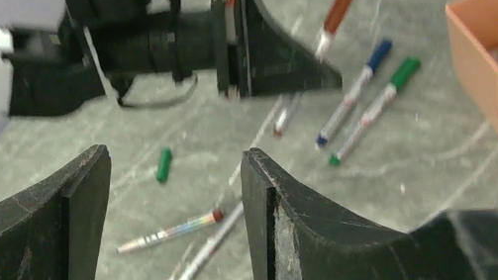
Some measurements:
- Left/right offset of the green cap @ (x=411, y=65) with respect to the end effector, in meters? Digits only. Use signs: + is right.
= 0.225
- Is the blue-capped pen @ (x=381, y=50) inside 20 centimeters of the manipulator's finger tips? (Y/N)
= N
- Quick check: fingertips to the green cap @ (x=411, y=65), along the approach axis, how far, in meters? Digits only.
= 0.226
